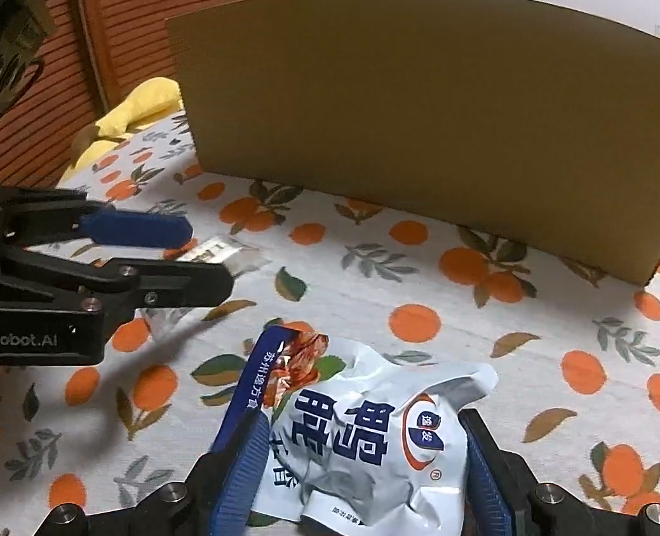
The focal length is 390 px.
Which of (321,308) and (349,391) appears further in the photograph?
(321,308)

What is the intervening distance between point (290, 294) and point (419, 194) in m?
0.088

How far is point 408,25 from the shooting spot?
0.474 feet

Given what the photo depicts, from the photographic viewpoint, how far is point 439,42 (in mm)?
144

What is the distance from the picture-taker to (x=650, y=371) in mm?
122

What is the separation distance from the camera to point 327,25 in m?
0.162

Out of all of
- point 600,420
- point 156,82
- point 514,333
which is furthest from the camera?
point 156,82

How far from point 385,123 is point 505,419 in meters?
0.146

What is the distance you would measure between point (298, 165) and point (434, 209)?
8.7cm

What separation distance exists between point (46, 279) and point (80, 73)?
33.47 inches

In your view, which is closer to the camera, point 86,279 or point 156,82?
point 86,279

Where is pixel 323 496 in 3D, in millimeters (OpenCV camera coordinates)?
(-3, 63, 95)

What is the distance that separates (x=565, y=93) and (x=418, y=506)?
0.159 m

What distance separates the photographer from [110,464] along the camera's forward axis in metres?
0.118

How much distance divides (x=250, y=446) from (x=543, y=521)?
0.076m

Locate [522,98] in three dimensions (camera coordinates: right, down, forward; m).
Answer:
(0.079, -0.075, 0.141)

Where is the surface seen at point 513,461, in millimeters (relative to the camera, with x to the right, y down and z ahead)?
(45, 47, 80)

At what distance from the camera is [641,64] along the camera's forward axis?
0.100m

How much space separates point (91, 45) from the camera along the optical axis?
624 millimetres

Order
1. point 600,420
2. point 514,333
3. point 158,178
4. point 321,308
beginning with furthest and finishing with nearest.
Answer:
point 158,178 → point 321,308 → point 514,333 → point 600,420

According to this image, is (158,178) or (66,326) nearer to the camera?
(66,326)

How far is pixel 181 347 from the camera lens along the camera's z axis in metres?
0.159

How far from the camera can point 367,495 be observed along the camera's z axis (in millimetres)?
89
